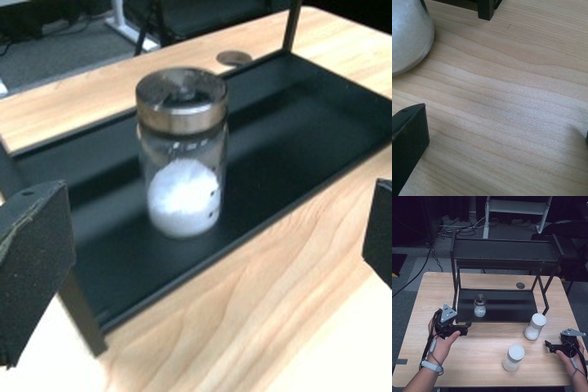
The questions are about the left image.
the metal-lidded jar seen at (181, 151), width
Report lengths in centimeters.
I'd put it at 5.5cm.
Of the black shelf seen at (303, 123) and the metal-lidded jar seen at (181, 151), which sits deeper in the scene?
The black shelf is further away.
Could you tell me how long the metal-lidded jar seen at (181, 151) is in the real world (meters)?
Maybe 0.117m.
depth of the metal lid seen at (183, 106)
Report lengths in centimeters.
Estimated at 19.7cm.
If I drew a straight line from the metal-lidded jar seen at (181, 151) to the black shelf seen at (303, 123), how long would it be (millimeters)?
Around 207mm.
